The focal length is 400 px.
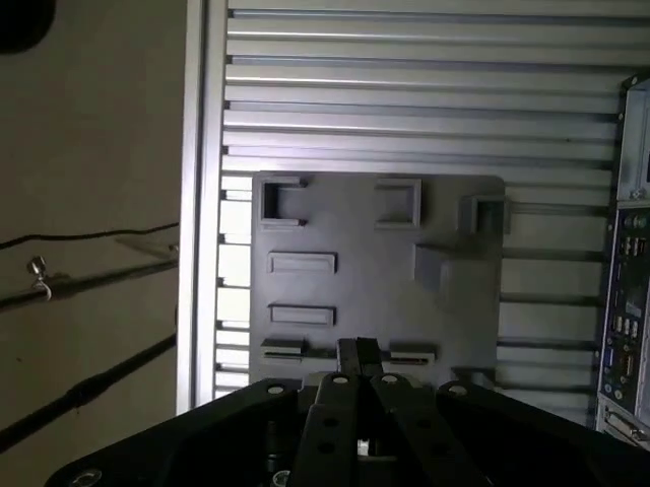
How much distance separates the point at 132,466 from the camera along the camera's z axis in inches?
3.17

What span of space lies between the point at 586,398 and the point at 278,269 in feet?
0.96

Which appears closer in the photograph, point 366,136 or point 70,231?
point 366,136

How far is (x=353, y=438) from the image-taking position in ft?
0.29

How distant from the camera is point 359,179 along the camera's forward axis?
343 mm

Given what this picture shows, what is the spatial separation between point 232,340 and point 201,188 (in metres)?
0.14

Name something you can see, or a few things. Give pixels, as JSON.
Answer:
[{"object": "grey plastic tray", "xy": [456, 303]}]

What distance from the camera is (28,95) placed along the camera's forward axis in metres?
1.15

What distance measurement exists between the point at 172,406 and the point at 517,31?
120.7 centimetres

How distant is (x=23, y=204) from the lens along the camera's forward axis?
117.0 cm

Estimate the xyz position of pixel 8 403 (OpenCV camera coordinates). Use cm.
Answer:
(-95.1, 46.7, 119.1)

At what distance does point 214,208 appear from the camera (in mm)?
359

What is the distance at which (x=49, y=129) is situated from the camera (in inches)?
45.18

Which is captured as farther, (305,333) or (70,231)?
(70,231)

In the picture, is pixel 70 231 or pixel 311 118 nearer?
pixel 311 118

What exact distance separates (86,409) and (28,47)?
3.486ft

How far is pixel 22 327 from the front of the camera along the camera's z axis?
1185 mm

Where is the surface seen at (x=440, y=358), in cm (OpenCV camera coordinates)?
(10.0, 9.6, 34.8)
